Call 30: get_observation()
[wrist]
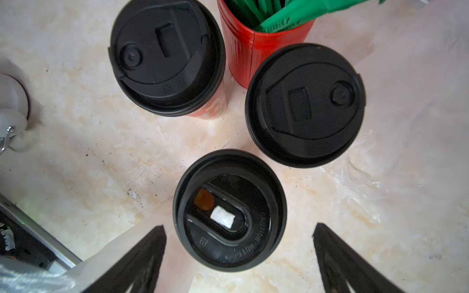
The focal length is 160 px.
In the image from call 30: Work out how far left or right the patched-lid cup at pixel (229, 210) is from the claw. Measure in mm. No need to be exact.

left by 6

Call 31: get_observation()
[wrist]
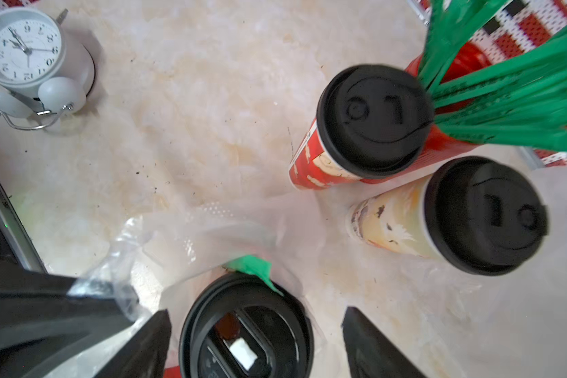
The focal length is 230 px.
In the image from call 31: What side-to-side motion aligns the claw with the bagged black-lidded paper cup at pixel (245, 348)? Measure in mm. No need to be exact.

left by 5

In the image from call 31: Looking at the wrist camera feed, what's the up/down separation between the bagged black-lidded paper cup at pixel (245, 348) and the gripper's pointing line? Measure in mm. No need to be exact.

down by 54

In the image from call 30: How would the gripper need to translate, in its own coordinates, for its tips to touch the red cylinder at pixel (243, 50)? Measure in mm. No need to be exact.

right by 6 / up by 93 / forward by 136

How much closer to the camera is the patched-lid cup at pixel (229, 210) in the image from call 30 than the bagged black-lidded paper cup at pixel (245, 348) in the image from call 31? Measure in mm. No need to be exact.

24

